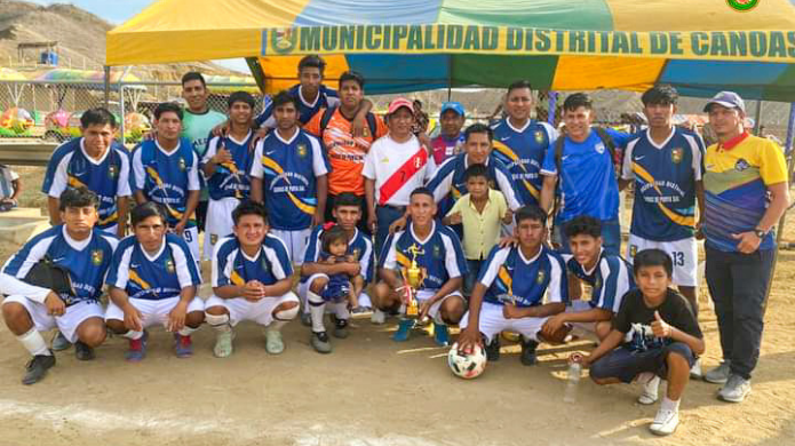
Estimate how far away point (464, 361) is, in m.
3.990
